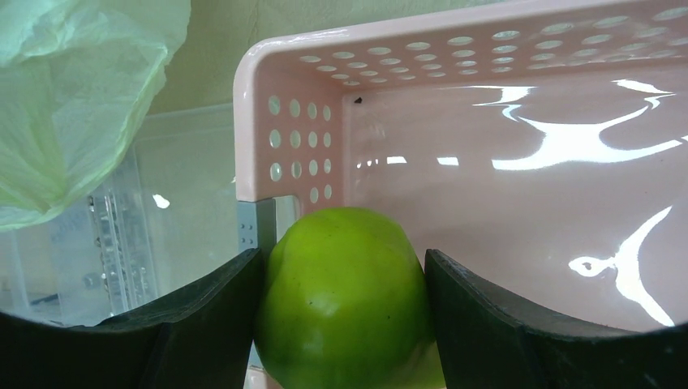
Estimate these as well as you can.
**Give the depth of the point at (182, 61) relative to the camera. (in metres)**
The depth is 0.255 m.

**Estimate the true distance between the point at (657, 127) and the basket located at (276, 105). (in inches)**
I get 6.9 in.

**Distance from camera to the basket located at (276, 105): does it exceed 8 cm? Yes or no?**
Yes

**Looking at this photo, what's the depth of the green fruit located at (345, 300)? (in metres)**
The green fruit located at (345, 300) sits about 0.112 m away.

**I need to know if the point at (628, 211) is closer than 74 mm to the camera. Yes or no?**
No

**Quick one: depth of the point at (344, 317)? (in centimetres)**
Maybe 11.1 cm.

